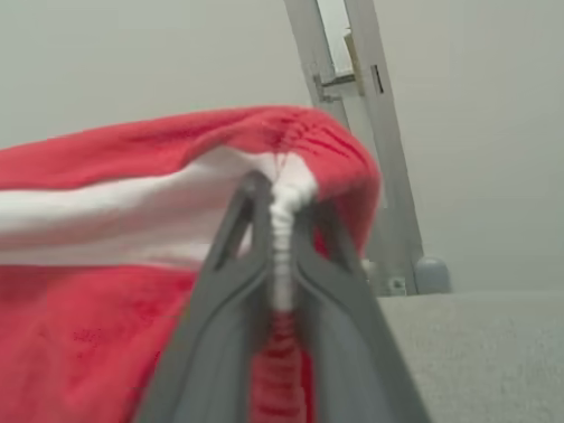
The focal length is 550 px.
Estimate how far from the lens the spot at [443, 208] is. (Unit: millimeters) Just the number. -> 706
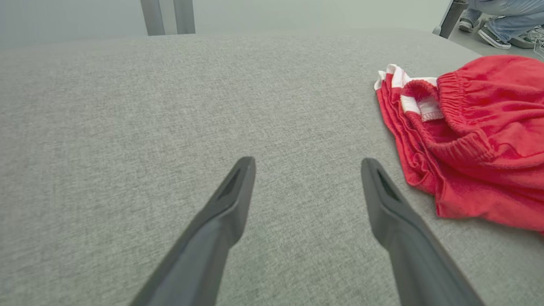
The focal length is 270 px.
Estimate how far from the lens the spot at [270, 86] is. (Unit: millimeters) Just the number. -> 234
